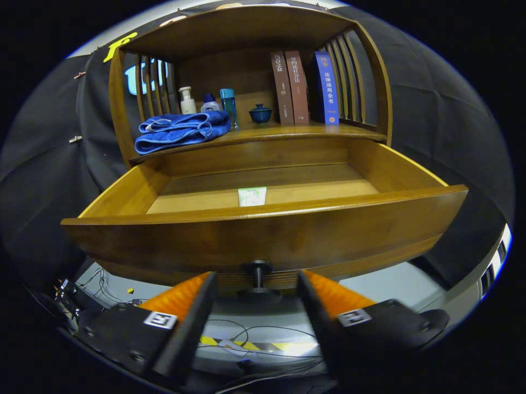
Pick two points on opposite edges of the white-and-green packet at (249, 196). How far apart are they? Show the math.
Physical size ≈ 4.9 cm
Endpoints: (238, 197), (266, 196)
Size in the image = √((266 - 238)² + (197 - 196)²) = 28 px
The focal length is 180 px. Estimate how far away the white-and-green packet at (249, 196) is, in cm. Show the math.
Depth = focal length · physical size / size in the image = 180 · 4.9 / 28 = 31.5 cm
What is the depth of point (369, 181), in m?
0.333
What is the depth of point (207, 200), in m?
0.342
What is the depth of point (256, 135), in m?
0.286
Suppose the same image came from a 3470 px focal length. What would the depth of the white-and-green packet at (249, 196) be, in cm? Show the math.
Depth = focal length · physical size / size in the image = 3470 · 4.9 / 28 = 607.2 cm
